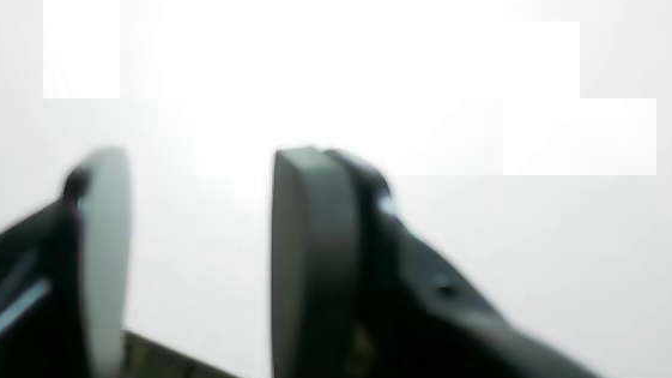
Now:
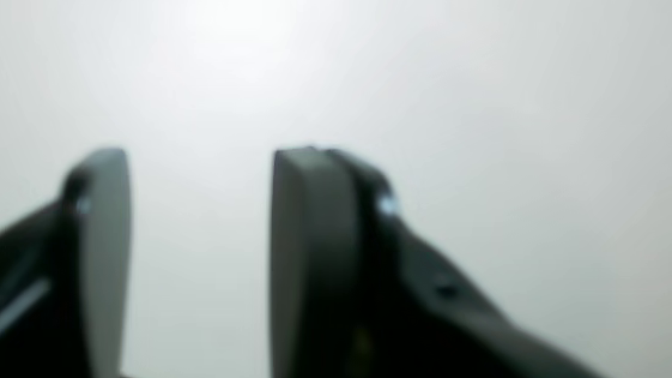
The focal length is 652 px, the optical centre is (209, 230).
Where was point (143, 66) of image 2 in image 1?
[257, 80]
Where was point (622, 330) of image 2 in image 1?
out of view
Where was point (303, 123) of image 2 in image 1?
[406, 142]
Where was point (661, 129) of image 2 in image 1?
out of view
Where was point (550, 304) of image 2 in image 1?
[643, 333]
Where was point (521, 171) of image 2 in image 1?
[618, 201]
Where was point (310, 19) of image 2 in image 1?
[416, 44]
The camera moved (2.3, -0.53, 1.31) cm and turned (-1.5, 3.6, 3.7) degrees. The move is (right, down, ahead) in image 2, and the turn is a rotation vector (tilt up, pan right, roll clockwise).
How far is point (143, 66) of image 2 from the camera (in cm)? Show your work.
In image 1: (257, 80)
Lens distortion: small
Without the rotation = (257, 80) rotated by (1.5, -3.6, -3.7) degrees = (206, 61)
Shift in x = 206 - 143 = 63 px
Pixels from centre = 206 - 209 = -3 px
Depth = (focal length * move right - pixels from centre * move ahead) / shift = (652 * 2.3 - (-3) * 1.31) / 63 = (1499.6 - (-3.93)) / 63 = 1503.53 / 63 = 23.9 cm
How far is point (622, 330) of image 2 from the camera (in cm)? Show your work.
In image 1: out of view, so can't triangulate
Depth by eye ≈ 24.1 cm
